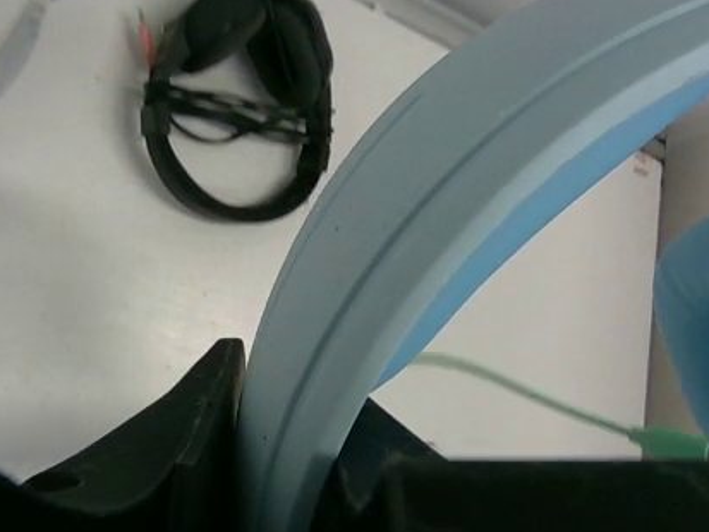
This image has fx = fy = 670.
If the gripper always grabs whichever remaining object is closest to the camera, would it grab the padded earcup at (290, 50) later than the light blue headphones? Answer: yes
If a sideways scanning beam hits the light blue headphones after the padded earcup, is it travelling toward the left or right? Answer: right
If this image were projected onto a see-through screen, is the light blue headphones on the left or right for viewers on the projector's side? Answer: right
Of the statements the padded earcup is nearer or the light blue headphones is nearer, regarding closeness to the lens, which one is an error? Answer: the padded earcup is nearer
